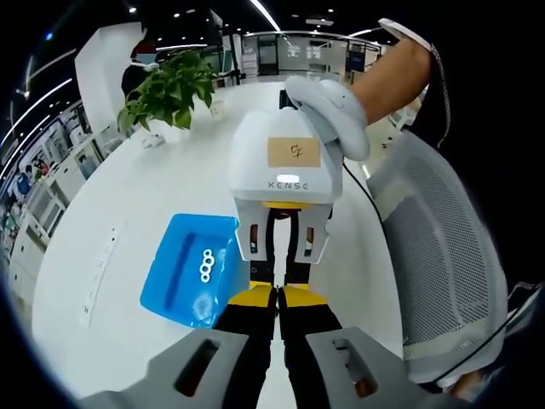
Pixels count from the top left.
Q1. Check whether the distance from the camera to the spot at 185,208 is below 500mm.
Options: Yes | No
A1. Yes

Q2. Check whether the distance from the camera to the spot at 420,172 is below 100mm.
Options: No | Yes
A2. No

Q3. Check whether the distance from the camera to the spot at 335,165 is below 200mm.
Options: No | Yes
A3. Yes

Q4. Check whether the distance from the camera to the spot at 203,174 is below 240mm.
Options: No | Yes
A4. No

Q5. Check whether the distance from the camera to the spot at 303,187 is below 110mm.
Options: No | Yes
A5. Yes

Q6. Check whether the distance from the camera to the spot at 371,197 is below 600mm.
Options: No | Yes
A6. Yes

